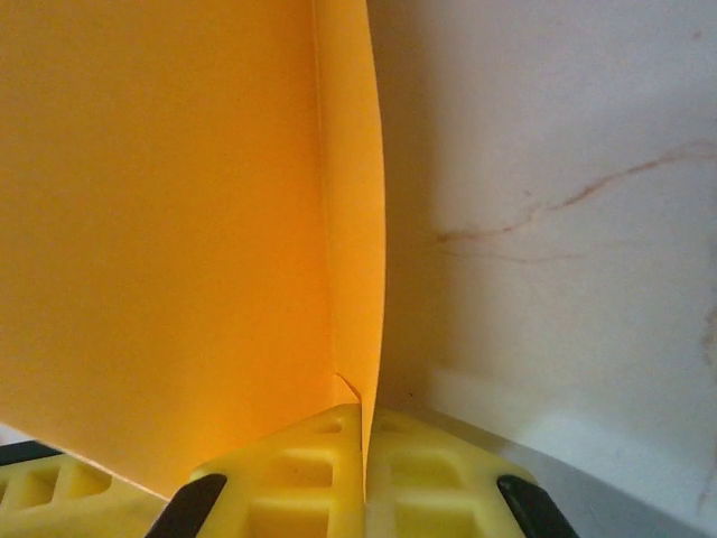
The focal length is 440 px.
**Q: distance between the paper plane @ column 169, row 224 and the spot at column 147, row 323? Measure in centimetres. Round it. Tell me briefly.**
Just about 2 centimeters.

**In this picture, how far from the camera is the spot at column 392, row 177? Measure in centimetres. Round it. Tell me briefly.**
7 centimeters or so.

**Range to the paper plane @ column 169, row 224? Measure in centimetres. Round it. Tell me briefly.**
Depth: 8 centimeters.

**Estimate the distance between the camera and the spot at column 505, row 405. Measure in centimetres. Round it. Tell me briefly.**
7 centimeters.

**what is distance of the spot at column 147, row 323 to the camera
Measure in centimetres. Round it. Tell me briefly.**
Its depth is about 8 centimeters.

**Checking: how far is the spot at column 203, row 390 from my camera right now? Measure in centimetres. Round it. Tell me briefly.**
The spot at column 203, row 390 sits about 9 centimeters away.

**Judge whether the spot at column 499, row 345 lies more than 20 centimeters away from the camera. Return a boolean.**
False

